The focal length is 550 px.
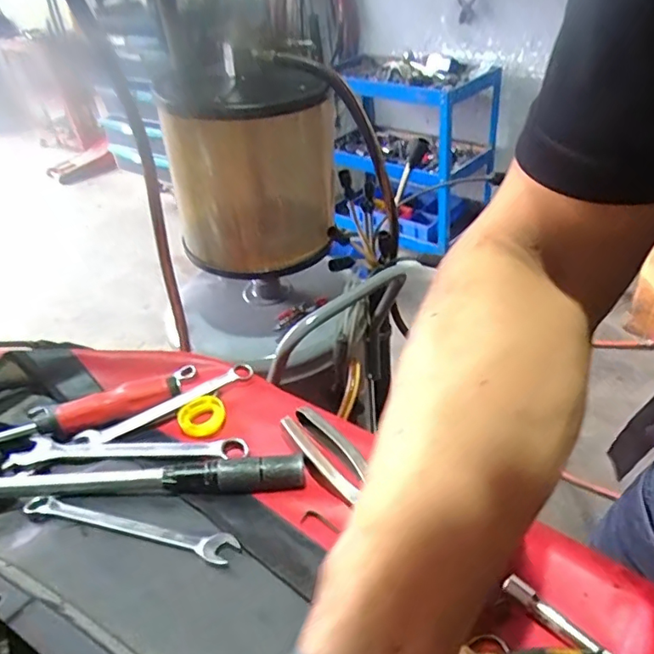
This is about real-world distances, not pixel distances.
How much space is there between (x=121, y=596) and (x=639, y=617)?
32.9cm

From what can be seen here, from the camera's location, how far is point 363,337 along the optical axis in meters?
1.026

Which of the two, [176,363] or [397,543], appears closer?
[397,543]

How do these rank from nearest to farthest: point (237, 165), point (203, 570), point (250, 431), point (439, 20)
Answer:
point (203, 570) < point (250, 431) < point (237, 165) < point (439, 20)

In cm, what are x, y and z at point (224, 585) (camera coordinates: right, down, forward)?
(-6.7, 16.9, 35.8)

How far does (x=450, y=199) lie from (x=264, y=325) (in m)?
1.786

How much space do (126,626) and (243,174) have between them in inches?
22.94

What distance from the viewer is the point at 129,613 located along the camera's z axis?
34.0 cm

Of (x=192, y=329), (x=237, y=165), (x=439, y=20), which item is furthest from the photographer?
(x=439, y=20)

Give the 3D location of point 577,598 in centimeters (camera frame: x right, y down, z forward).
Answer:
(16.6, 18.0, 36.2)

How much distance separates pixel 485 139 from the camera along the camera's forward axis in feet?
7.863

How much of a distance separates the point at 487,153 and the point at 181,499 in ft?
7.521

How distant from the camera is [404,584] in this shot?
0.196 metres

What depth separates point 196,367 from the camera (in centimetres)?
58.2

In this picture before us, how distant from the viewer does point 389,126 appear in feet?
8.709

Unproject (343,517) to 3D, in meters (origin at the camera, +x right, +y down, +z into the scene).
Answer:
(0.012, 0.143, 0.411)

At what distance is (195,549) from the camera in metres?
0.381

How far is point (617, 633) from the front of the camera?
34.2cm

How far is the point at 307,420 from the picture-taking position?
485 millimetres

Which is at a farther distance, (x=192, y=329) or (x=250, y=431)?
(x=192, y=329)

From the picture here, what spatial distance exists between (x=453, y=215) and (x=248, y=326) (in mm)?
1806

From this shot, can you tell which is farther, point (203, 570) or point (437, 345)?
point (203, 570)

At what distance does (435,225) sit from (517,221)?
7.431ft
